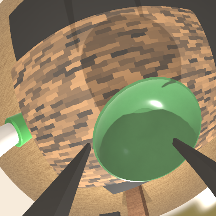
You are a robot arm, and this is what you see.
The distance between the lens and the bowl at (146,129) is 189 mm.
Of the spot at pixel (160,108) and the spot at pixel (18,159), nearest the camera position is the spot at pixel (160,108).
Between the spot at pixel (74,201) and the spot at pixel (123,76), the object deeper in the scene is the spot at pixel (74,201).
